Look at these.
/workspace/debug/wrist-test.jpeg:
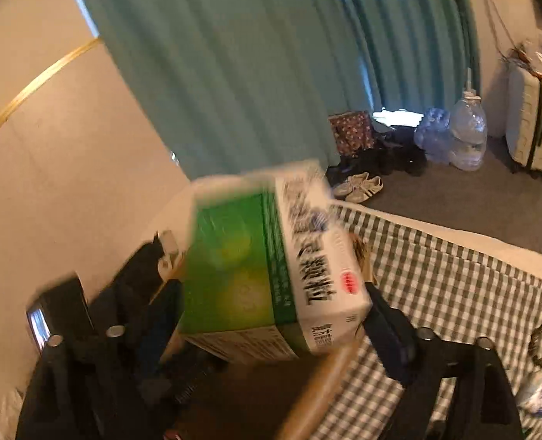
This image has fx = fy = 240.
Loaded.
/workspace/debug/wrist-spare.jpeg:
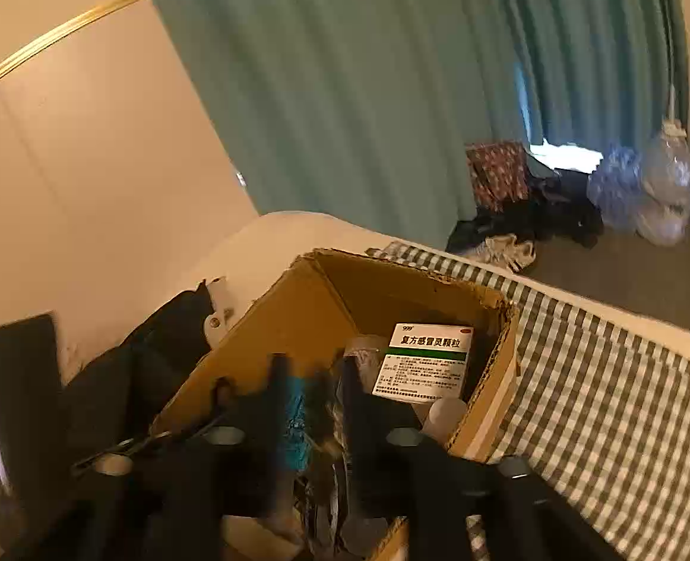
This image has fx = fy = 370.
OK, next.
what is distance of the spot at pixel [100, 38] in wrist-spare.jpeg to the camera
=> ~0.433m
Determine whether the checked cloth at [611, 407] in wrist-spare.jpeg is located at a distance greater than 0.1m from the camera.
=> yes
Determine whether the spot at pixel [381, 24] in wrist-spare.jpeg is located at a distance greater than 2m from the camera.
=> no
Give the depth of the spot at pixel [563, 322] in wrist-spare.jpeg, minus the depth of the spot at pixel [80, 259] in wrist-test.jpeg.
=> -0.116m
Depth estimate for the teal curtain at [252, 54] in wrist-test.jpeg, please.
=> ~0.811m
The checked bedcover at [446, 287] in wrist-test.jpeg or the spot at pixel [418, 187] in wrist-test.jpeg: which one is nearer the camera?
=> the checked bedcover at [446, 287] in wrist-test.jpeg
